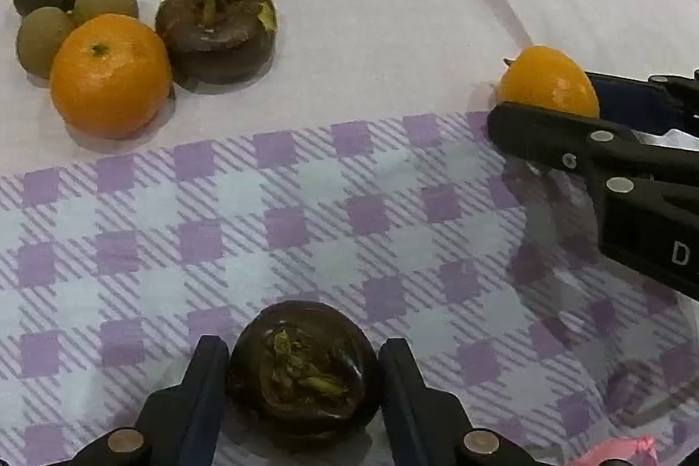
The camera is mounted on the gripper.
Looking at the dark fruit @ 305,371, how wide is it?
a) 10.1 cm b) 2.2 cm c) 6.1 cm d) 3.7 cm
-> d
How far off is the dark fruit @ 305,371 from whoever took this picture?
a) 6.5 cm b) 10.6 cm c) 4.0 cm
-> b
Distance of the orange @ 110,79 relative to the dark fruit @ 305,371?
a) 9.4 cm b) 15.9 cm c) 3.3 cm d) 5.6 cm
-> a
